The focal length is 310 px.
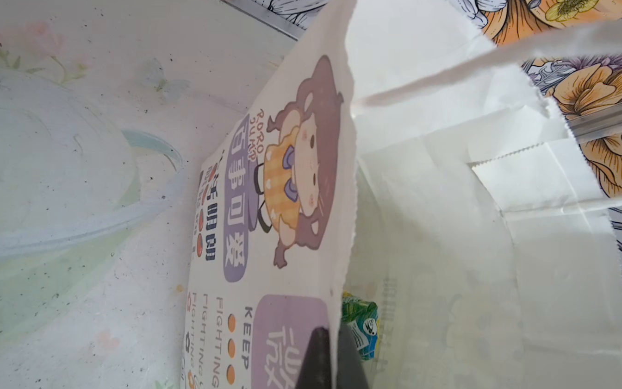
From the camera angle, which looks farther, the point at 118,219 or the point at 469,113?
the point at 118,219

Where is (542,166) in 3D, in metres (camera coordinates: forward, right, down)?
(0.188, 0.148, -0.017)

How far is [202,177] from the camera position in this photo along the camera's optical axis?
30.4cm

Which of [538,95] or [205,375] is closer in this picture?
[538,95]

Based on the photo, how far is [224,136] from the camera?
34.6 centimetres

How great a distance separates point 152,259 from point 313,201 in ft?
0.764

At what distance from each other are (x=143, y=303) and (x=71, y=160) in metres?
0.127

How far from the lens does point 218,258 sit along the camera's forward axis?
0.220 meters

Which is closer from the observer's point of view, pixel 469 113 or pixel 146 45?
pixel 469 113

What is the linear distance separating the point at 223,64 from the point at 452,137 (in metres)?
0.275

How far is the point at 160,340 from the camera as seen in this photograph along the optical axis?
286 millimetres

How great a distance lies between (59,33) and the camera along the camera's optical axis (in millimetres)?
289

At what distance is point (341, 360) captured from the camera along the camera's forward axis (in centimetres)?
8.1

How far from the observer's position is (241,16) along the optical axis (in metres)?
0.392

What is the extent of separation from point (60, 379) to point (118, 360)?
0.113 ft

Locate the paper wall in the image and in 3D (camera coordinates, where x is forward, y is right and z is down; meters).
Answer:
(283, 189), at (0.140, -0.011, -0.003)

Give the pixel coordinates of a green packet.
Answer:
[360,323]

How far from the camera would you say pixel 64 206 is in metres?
0.268

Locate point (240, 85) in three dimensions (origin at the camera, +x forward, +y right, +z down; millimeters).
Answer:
(367, -82, -121)
